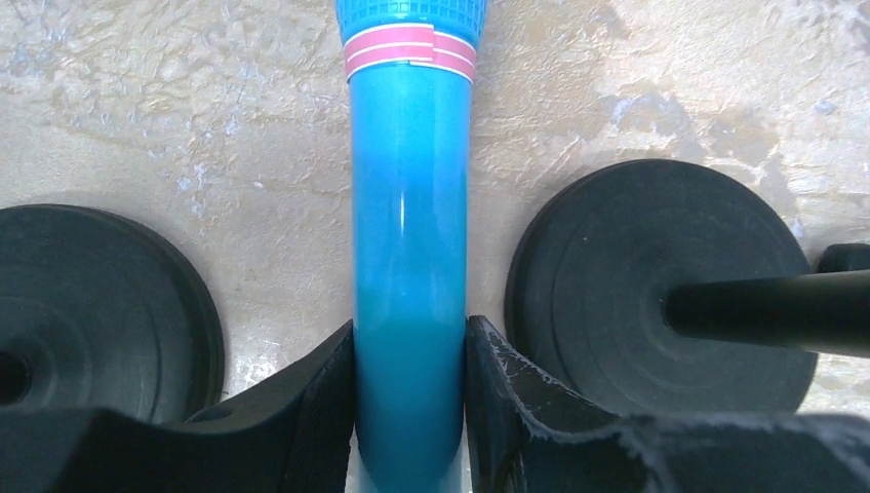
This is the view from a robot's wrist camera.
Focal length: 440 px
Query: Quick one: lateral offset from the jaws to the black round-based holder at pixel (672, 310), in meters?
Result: 0.081 meters right
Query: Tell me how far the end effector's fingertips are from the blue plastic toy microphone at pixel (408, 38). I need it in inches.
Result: about 3.4 inches
